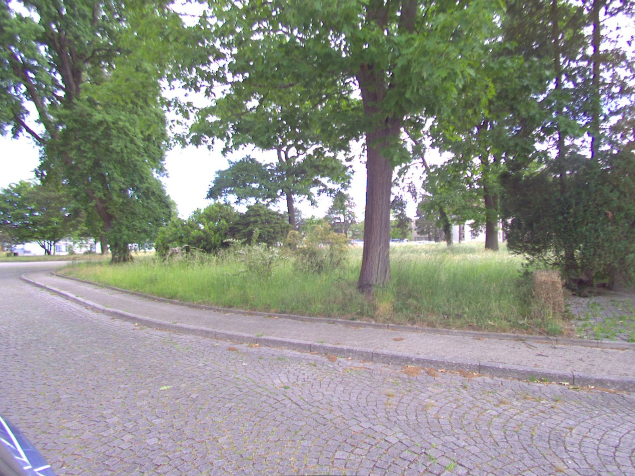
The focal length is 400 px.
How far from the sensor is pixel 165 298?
1059 centimetres

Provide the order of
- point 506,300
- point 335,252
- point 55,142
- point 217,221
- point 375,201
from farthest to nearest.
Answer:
point 55,142
point 217,221
point 335,252
point 375,201
point 506,300

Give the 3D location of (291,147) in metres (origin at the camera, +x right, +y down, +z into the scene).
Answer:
(-0.47, -1.58, 7.10)

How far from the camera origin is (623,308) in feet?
25.5

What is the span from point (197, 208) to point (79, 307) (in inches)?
531

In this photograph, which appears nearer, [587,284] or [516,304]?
[516,304]

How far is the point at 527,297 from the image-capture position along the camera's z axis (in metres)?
8.30

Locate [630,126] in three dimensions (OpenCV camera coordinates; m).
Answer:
(7.55, -2.62, 9.43)

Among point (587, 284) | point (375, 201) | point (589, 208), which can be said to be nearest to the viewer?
point (375, 201)

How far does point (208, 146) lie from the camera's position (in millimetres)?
6587

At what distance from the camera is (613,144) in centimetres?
922

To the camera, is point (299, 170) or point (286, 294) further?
point (299, 170)

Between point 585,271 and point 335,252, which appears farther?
point 335,252

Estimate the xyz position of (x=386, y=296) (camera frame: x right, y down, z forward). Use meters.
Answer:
(1.28, 1.05, 7.35)

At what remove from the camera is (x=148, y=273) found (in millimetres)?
14200

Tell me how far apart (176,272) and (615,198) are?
39.7 feet

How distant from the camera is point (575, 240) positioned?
8995mm

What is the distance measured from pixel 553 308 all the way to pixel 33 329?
9.35 meters

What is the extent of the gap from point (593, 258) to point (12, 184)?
231ft

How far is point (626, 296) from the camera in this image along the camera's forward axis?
919 centimetres

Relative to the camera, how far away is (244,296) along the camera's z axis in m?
9.30

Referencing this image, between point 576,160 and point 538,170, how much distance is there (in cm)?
259

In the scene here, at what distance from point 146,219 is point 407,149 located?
2401cm
